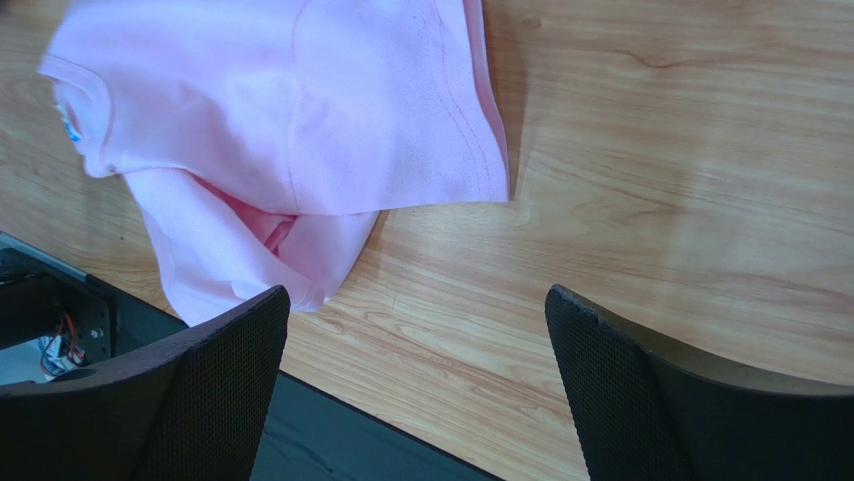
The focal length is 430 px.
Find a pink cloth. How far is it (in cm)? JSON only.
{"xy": [291, 115], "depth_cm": 24.3}
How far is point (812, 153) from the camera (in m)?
0.17
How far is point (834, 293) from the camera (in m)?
0.18
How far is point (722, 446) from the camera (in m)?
0.06
